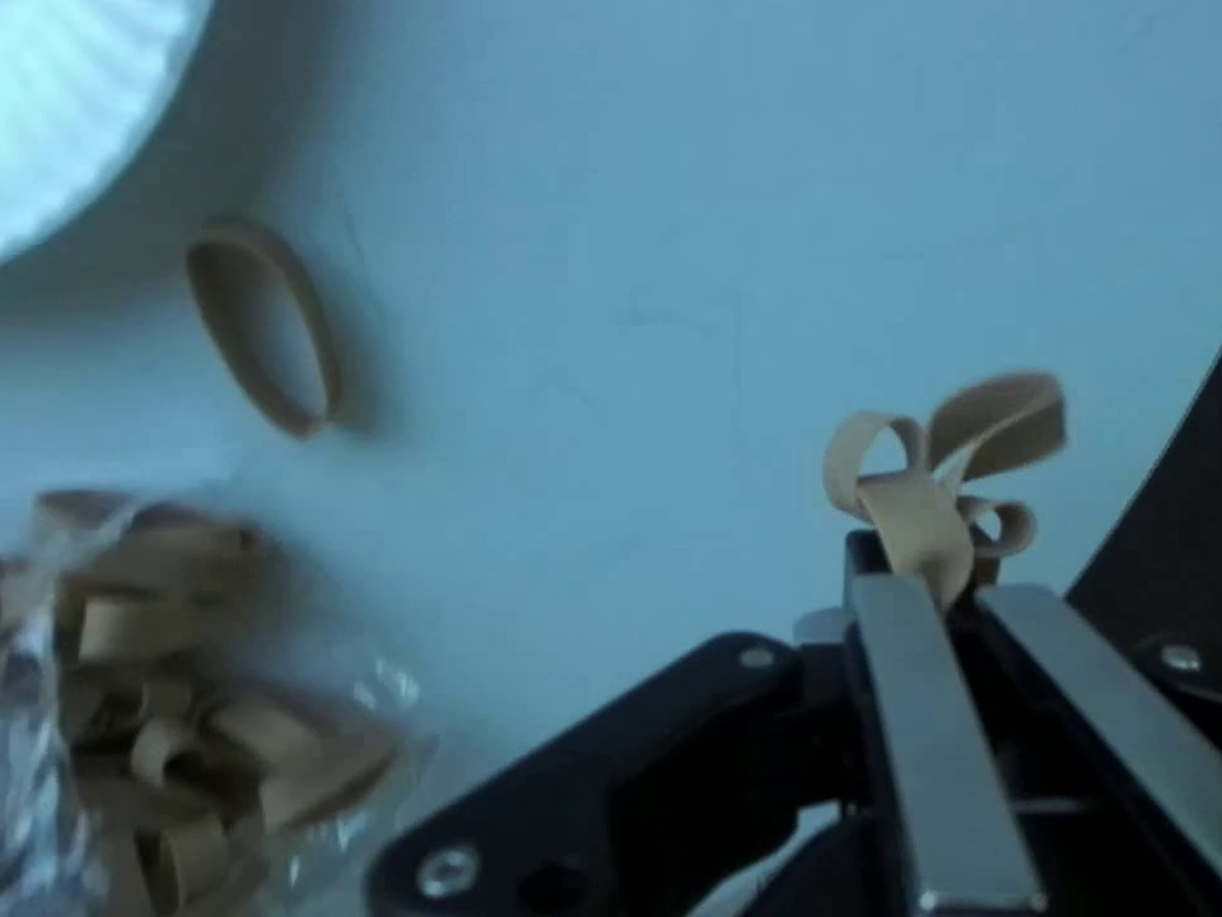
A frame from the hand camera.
- the tan strip @ (229, 240) width, estimated (metres): 0.025
- the tan strip @ (229, 240) length (metres): 0.054
